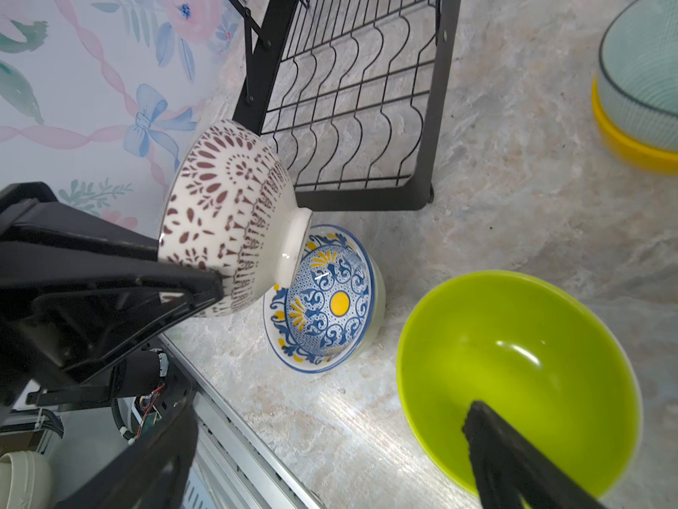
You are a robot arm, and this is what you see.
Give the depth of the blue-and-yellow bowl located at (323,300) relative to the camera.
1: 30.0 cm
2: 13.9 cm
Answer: 1
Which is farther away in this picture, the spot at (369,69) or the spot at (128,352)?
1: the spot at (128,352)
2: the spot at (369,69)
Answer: 2
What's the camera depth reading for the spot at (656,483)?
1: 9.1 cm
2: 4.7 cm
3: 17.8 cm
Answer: 3
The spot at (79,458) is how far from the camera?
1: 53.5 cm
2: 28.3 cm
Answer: 1
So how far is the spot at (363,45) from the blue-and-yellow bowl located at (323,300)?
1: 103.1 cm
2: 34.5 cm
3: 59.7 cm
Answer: 2
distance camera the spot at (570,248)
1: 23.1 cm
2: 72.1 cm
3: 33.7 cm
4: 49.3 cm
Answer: 1
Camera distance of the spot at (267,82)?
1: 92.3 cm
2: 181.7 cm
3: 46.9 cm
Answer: 3
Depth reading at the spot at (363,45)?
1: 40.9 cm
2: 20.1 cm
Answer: 1
